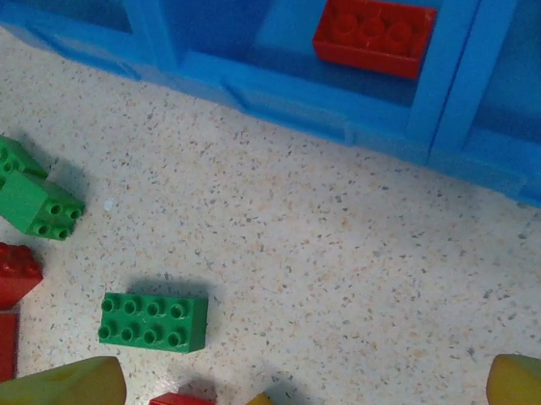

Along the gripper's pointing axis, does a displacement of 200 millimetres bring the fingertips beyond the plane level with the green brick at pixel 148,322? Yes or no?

Yes.

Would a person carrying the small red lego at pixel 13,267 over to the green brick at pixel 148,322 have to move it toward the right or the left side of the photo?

Right.

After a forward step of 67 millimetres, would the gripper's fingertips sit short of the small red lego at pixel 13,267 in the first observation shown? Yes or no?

Yes.

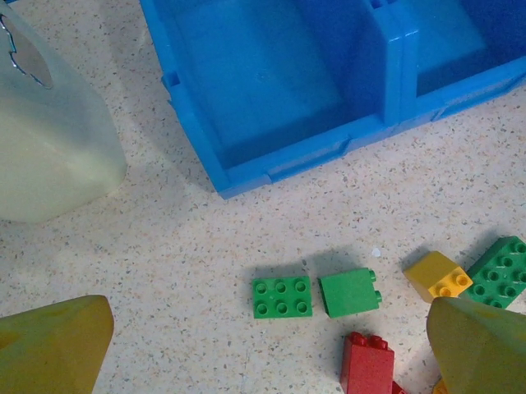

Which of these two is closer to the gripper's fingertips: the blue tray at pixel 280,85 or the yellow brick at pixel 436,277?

The yellow brick.

